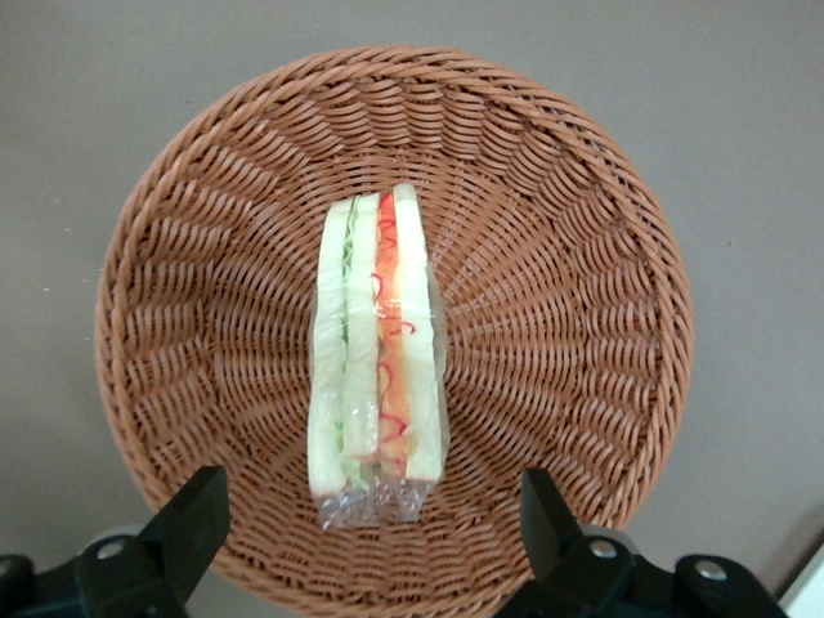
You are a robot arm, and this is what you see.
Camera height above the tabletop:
29.3 cm
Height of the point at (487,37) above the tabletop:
0.0 cm
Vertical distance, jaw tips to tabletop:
13.9 cm
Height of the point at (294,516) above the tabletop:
2.4 cm
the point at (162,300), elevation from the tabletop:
3.5 cm
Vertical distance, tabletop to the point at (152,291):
3.9 cm
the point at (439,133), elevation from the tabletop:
2.3 cm
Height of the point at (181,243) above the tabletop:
3.5 cm
